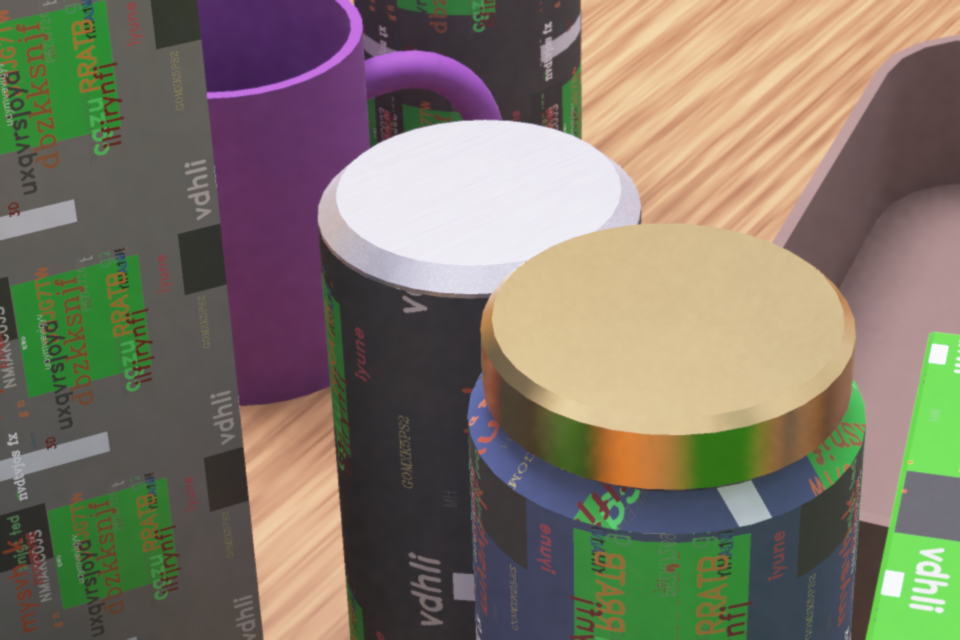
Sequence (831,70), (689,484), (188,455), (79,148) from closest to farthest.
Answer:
(689,484), (79,148), (188,455), (831,70)

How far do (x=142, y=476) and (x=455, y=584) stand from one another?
80mm

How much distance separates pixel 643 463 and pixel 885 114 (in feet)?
1.048

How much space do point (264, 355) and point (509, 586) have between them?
0.740 ft

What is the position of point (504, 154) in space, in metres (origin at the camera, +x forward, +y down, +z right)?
(0.501, -0.034, 0.005)

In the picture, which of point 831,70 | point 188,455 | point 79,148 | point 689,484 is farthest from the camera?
point 831,70

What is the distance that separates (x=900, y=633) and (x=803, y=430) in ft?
0.341

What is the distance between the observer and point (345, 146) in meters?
0.615

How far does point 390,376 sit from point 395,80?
6.42 inches

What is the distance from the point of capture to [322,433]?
0.628 m

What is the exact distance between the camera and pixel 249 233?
2.001 feet

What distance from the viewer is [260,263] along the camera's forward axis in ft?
2.019

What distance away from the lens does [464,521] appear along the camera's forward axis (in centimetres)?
49.5

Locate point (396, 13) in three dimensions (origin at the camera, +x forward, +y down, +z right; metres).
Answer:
(0.672, -0.086, -0.023)

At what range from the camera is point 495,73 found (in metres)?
0.677

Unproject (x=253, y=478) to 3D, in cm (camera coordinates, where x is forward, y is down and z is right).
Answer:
(61.2, 4.0, -5.8)

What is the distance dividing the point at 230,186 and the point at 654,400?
23.6 centimetres

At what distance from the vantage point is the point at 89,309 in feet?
1.424

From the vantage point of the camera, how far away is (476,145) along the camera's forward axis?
0.505 metres

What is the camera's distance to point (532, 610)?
414mm

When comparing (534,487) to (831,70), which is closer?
(534,487)

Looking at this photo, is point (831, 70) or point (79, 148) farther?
point (831, 70)

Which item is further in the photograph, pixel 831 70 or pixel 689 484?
pixel 831 70
